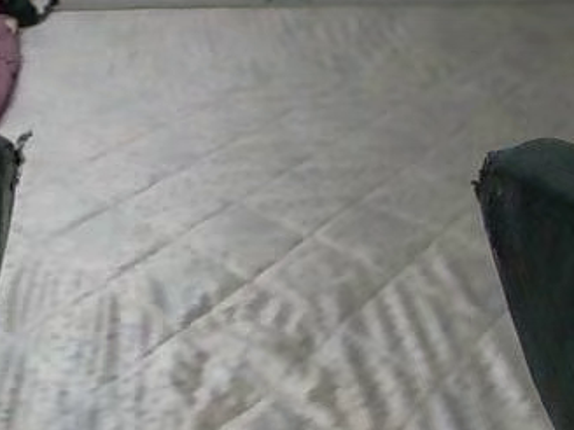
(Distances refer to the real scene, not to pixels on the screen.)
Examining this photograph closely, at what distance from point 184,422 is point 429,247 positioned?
1.049 ft

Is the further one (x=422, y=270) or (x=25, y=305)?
(x=422, y=270)

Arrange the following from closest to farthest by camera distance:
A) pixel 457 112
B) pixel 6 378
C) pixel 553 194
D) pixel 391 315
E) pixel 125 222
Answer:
pixel 553 194 < pixel 6 378 < pixel 391 315 < pixel 125 222 < pixel 457 112

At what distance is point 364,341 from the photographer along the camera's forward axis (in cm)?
63.1

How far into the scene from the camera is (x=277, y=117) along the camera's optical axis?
3.151 feet

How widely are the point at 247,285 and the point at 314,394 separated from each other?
0.13m

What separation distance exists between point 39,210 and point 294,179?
0.29 m

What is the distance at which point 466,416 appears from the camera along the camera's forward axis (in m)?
0.58

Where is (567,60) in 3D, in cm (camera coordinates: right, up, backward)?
(44.7, 25.1, -118.8)

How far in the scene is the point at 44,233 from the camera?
0.72 meters

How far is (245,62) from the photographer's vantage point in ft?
3.63

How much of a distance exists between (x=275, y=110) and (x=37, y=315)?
469 millimetres

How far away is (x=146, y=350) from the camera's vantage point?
60.2 centimetres

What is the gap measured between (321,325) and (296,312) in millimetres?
26

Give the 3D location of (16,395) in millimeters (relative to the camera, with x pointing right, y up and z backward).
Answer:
(-211, -142, -552)

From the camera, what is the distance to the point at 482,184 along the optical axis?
11.2cm

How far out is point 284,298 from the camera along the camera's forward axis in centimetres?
66.7

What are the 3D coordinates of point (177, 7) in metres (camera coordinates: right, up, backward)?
(-0.207, 0.393, -1.307)

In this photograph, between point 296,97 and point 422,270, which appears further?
point 296,97

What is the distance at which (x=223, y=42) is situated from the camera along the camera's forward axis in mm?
1172

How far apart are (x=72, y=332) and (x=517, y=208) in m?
0.56

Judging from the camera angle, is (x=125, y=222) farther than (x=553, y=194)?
Yes

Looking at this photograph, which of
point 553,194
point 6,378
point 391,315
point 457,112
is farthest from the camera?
point 457,112
